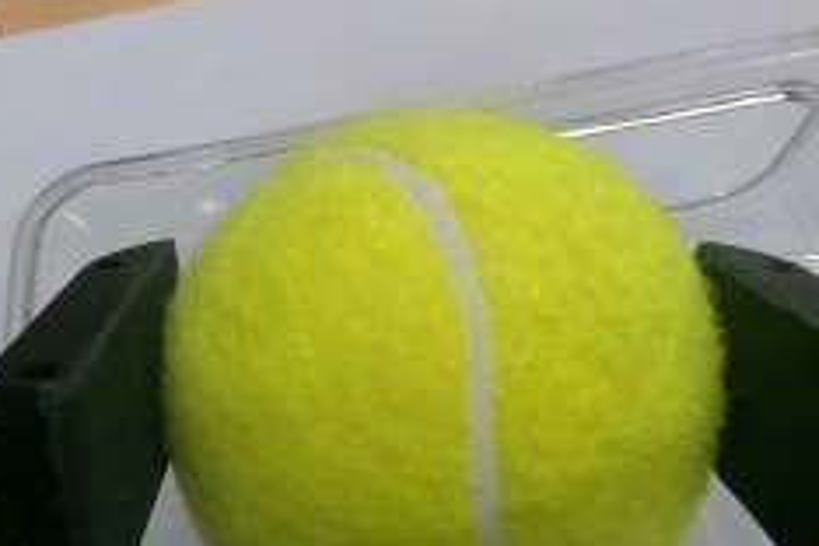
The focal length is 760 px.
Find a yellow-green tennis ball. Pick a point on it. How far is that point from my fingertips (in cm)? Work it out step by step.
Where the fingertips would meet: pixel (418, 328), depth ≈ 10.8 cm
Yellow-green tennis ball: pixel (442, 400), depth ≈ 7.6 cm
Ahead = object depth - fingertip depth = 7.6 - 10.8 = -3.2 cm
Right of the fingertips ≈ 0.1 cm
Down from the fingertips ≈ 0.9 cm
Distance = √(ahead² + right² + down²) = √((-3.2)² + 0.1² + 0.9²) = 3.3 cm
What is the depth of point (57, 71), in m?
0.218
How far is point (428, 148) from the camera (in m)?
0.086
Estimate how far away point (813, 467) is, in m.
0.085
